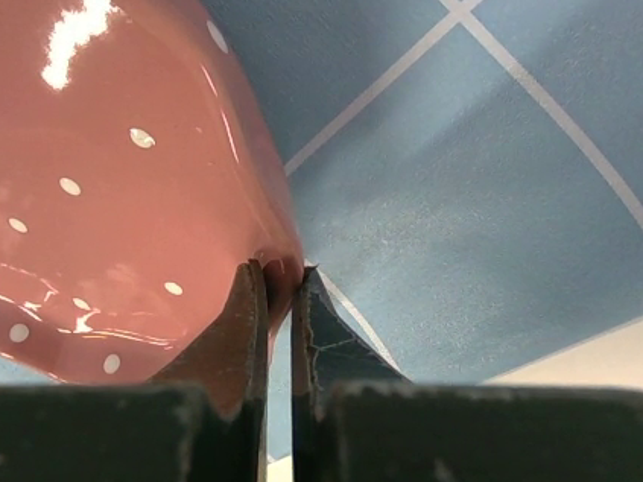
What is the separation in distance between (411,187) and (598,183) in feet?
0.145

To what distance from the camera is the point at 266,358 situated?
0.089m

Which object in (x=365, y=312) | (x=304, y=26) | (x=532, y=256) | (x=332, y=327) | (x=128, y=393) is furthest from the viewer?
(x=365, y=312)

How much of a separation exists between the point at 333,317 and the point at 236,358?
2.4 cm

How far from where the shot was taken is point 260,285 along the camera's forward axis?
0.126 m

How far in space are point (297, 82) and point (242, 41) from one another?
0.055ft

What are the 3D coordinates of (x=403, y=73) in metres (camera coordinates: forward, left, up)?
(0.138, -0.019, 0.039)

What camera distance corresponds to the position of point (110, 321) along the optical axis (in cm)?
19.1

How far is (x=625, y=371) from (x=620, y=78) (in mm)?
91

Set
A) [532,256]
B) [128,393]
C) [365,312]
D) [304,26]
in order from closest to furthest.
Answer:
1. [128,393]
2. [304,26]
3. [532,256]
4. [365,312]

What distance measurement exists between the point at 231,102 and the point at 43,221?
7.7cm

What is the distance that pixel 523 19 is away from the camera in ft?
0.407

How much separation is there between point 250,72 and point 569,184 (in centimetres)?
8.3

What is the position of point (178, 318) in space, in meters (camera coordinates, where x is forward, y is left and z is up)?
(0.181, 0.044, -0.024)

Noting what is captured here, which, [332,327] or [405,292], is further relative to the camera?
[405,292]

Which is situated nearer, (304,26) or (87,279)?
(304,26)

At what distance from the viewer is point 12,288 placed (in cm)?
19.1

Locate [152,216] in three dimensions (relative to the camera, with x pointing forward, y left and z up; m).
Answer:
(0.153, 0.044, 0.006)

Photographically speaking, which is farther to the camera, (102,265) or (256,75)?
(102,265)

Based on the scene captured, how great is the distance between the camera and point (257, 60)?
0.475 feet

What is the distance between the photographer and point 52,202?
0.160 metres

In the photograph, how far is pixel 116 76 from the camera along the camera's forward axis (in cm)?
12.7

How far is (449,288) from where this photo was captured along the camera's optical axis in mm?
173
